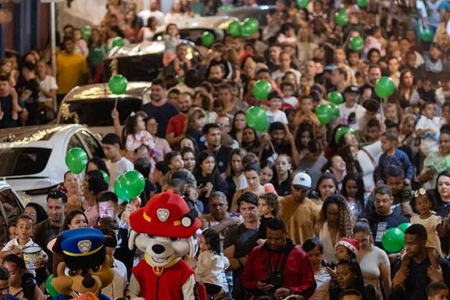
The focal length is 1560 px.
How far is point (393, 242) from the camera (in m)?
15.141
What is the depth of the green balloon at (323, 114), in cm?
2171.9
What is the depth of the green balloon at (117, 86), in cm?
2246.9
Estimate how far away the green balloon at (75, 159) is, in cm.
1684.4
